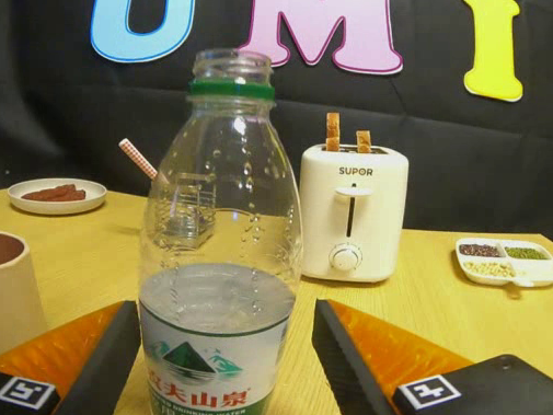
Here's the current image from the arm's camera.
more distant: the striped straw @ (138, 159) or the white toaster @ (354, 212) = The striped straw
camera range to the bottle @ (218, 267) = 12 cm
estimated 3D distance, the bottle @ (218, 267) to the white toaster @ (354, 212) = 28 cm
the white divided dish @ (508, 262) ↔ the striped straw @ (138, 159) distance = 55 cm
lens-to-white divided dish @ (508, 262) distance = 44 cm
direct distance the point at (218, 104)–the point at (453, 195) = 73 cm
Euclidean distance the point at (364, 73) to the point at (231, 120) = 66 cm
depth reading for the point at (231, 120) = 12 cm
